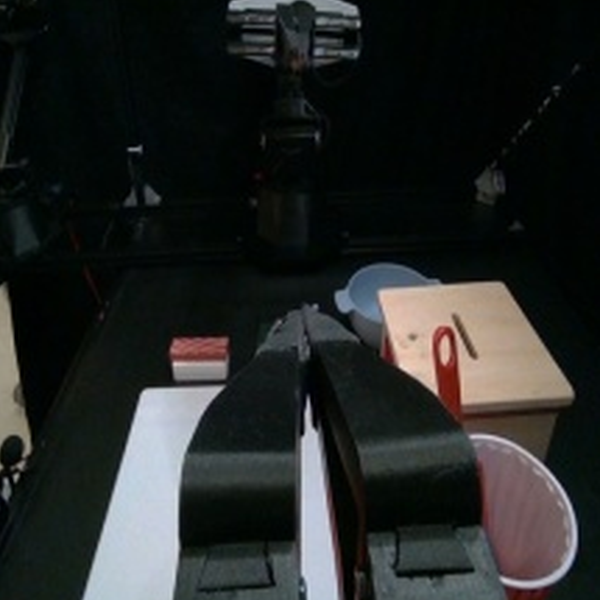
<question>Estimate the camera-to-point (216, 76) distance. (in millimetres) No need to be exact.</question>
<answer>900 mm</answer>
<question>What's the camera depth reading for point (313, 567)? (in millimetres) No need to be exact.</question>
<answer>424 mm</answer>
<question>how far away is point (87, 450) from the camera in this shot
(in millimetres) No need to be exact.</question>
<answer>519 mm</answer>
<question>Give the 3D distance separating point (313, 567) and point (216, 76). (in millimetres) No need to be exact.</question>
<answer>746 mm</answer>
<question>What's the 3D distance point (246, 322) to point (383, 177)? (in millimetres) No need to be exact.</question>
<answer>472 mm</answer>
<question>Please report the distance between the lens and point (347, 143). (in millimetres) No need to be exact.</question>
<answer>970 mm</answer>
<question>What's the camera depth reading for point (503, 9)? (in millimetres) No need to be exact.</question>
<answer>878 mm</answer>
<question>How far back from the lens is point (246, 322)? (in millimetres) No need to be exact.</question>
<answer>704 mm</answer>
